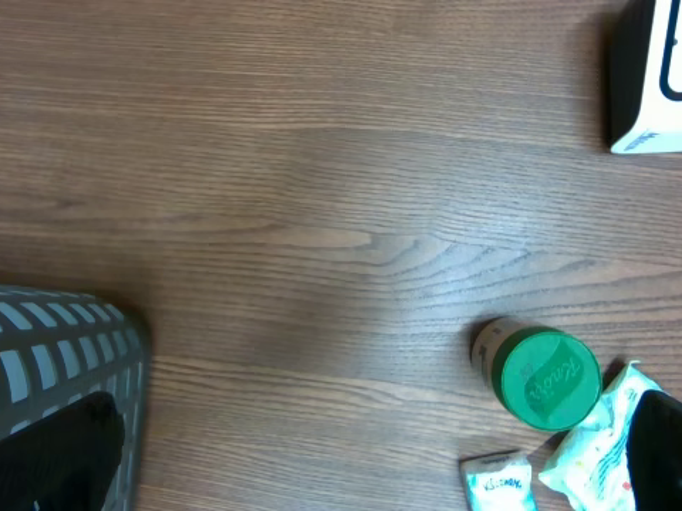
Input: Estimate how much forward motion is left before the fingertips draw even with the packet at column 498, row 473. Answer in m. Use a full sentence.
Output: Looking down the gripper's axis, the fingertips are behind the packet at column 498, row 473 by 0.173 m.
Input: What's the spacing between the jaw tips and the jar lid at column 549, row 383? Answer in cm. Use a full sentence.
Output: The jar lid at column 549, row 383 sits 24.5 cm from the gripper's fingertips.
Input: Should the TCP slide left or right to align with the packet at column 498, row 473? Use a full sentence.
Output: Aligning the TCP with the packet at column 498, row 473 requires a shift to the right.
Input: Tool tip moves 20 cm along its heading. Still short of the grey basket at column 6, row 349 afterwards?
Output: No.
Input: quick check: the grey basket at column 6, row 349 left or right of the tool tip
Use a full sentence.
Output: Horizontally, the grey basket at column 6, row 349 is offset from the gripper to the left.
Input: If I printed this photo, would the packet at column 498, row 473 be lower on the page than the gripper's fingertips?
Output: Yes.
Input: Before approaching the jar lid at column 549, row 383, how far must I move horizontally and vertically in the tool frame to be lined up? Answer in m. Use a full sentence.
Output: The sideways and vertical offset from the gripper's axis to the jar lid at column 549, row 383 is 0.131 m to the right and 0.132 m down.
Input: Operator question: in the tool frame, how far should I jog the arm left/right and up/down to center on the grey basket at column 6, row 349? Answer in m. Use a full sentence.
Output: To line the gripper up with the grey basket at column 6, row 349 in its own frame, it should move 0.149 m to the left and 0.053 m down.
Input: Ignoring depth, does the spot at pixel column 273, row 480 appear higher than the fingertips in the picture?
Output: No.
